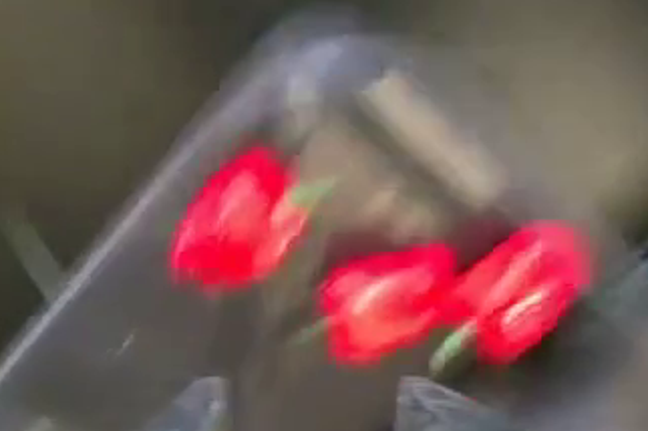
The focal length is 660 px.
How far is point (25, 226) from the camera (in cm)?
20.5
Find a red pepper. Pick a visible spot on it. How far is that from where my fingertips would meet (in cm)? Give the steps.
Where the fingertips would meet: pixel (327, 403), depth: about 10.9 cm
Red pepper: pixel (379, 293), depth: about 20.1 cm
Ahead = object depth - fingertip depth = 20.1 - 10.9 = 9.2 cm
Right of the fingertips: about 2.5 cm
Down from the fingertips: about -1.8 cm
Distance = sqrt(ahead^2 + right^2 + down^2) = sqrt(9.2^2 + 2.5^2 + (-1.8)^2) = 9.7 cm
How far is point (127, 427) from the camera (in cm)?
25.2
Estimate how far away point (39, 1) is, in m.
0.167
